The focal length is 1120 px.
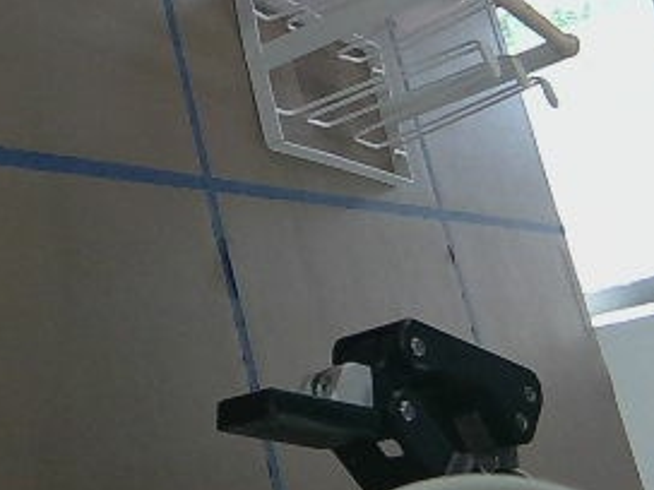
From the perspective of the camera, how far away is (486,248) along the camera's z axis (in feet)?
3.770

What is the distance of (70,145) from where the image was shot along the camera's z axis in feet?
1.928

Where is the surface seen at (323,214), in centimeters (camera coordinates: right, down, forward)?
(-0.3, -2.2, 83.8)

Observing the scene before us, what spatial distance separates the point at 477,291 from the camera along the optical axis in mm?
1082

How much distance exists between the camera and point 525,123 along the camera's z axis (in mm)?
1422

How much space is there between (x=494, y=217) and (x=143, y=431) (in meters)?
0.683

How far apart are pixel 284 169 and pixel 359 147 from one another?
144 mm

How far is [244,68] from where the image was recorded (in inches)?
31.30

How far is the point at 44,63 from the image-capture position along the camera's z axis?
58.6 centimetres

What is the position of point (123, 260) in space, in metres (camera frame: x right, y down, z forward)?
(-0.110, 0.009, 0.602)

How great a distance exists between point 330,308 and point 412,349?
40.9 centimetres

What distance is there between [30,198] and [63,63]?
0.095 metres

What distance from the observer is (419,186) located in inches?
40.58

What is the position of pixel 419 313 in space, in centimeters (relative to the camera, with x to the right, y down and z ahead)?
(7.4, 5.5, 94.4)

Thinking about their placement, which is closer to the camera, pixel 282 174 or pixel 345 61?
pixel 282 174

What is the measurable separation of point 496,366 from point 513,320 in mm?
729

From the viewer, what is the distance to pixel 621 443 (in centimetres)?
135.7

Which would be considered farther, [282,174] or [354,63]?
[354,63]

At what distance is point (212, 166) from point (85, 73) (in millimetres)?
125

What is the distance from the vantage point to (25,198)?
54.2 cm
